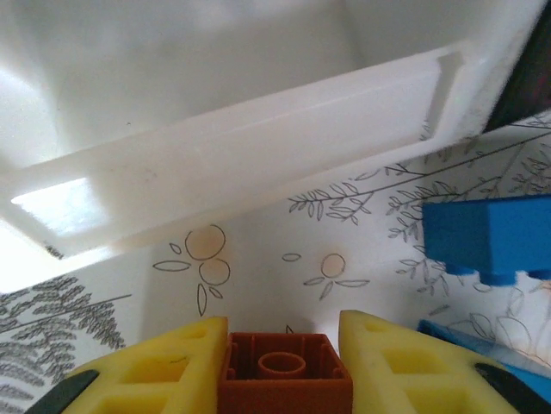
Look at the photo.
**Question:** Report the depth value at point (528, 313).
**Answer:** 124 millimeters

**Question:** From where this photo was taken, how far away is point (243, 179)?
**Answer:** 74 millimeters

**Question:** Do you think point (475, 30) or point (163, 100) is closer to the camera?
**Answer:** Point (475, 30)

**Question:** How far does the camera sit from point (274, 56)?
**Answer:** 109 millimeters

**Question:** In this picture, how far from the camera is point (20, 115)?
**Answer:** 100 millimeters

**Question:** I want to know how far point (442, 22) is from the camera.
**Answer:** 73 millimeters

